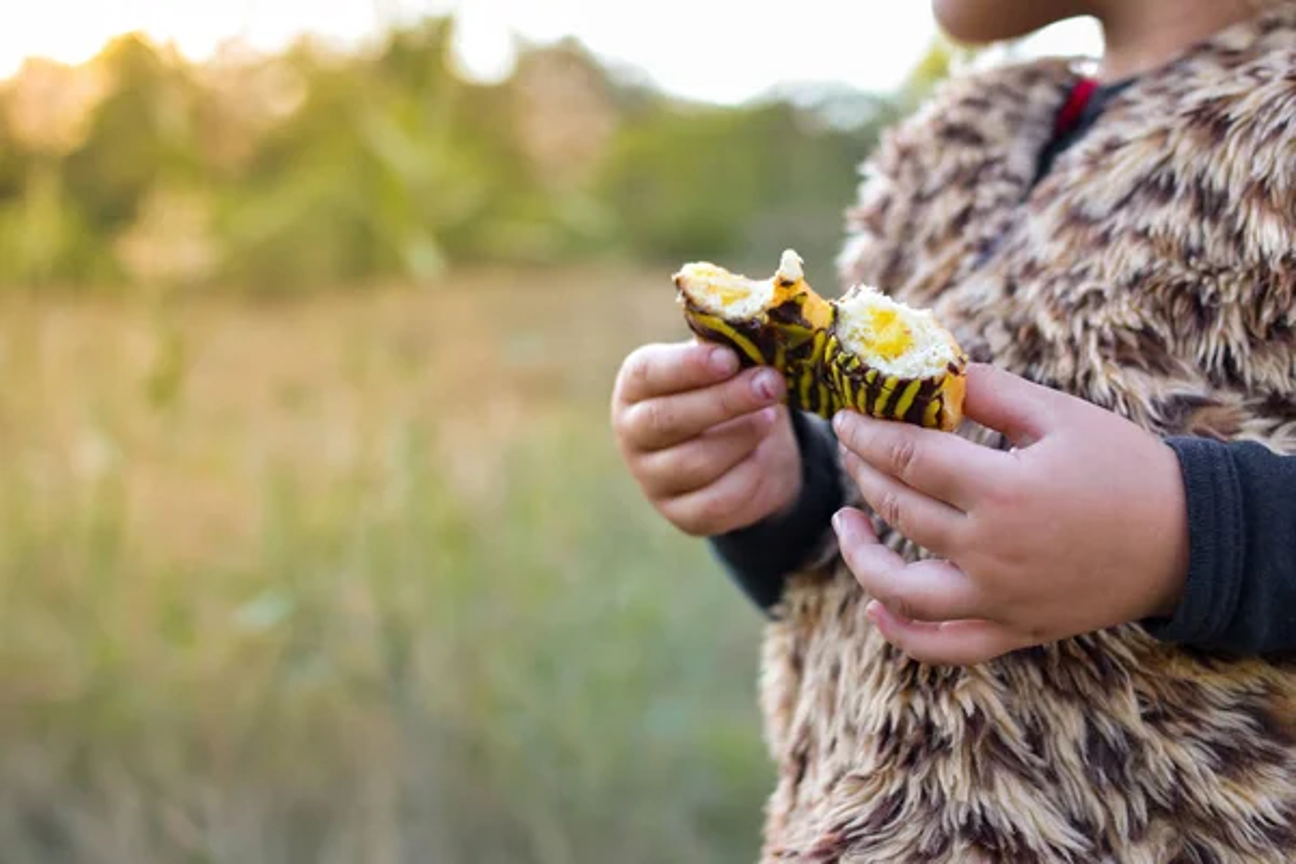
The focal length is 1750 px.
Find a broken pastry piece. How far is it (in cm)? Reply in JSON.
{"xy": [832, 344], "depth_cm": 54.0}
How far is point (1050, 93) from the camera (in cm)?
69.0
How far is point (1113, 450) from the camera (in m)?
0.521
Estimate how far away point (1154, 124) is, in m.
0.593
